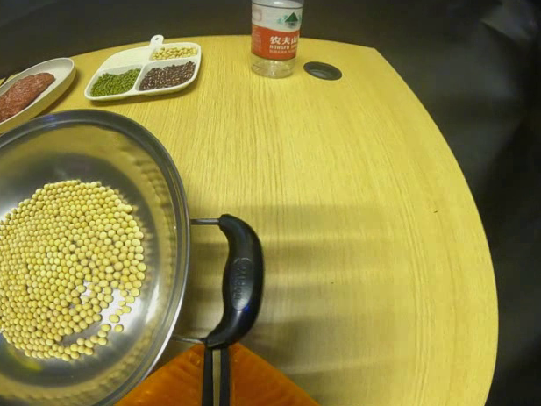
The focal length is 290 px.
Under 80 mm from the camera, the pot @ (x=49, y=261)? Nope
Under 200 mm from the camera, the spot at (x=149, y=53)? Nope
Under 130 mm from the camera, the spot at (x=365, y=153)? Nope
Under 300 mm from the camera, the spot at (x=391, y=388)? Yep
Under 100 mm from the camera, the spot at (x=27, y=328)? Nope
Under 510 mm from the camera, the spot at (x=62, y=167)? Yep
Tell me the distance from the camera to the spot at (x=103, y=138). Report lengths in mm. 195 mm
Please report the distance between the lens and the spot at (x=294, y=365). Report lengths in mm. 166 mm
